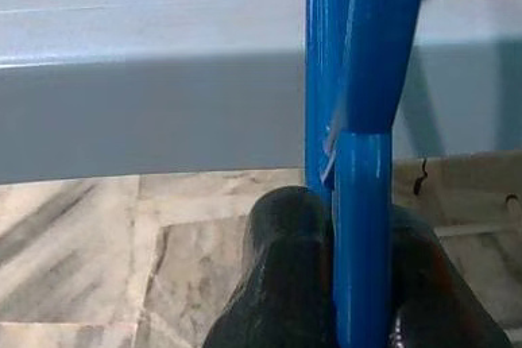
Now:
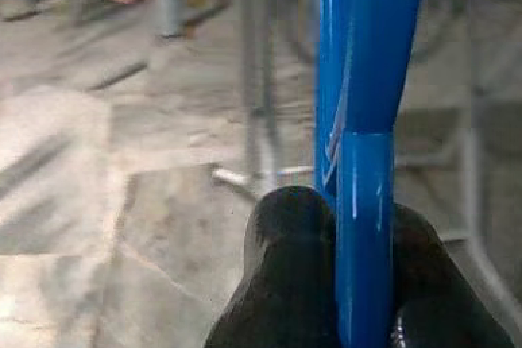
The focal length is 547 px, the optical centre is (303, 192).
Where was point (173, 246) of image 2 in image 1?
[207, 317]
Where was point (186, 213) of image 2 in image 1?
[222, 277]
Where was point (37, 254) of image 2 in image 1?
[56, 323]
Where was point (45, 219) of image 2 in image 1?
[66, 278]
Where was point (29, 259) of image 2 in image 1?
[47, 329]
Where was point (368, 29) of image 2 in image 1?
on the gripper
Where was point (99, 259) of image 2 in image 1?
[124, 332]
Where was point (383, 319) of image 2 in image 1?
on the gripper
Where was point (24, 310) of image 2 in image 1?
out of view
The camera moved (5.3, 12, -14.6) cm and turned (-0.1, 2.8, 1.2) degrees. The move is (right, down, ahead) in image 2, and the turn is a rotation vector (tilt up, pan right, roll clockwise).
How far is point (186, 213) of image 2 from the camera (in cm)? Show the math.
In image 1: (222, 277)
Lens distortion: small
Corrected for the turn = (222, 277) rotated by (0.1, -2.8, -1.2) degrees = (196, 279)
Disparity in y = 279 - 213 = 66 px
Pixels from centre = 279 - 192 = 87 px
Depth = (focal length × move down - pixels from centre × move ahead) / disparity = (547 × 12 - 87 × (-14.6)) / 66 = (6564 - (-1270.2)) / 66 = 7834.2 / 66 = 118.7 cm
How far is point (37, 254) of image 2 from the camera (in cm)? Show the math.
In image 1: (56, 323)
Lens distortion: small
Corrected for the turn = (56, 323) rotated by (0.1, -2.8, -1.2) degrees = (26, 331)
Disparity in y = 331 - 254 = 77 px
Pixels from centre = 331 - 192 = 139 px
Depth = (focal length × move down - pixels from centre × move ahead) / disparity = (547 × 12 - 139 × (-14.6)) / 77 = (6564 - (-2029.4)) / 77 = 8593.4 / 77 = 111.6 cm
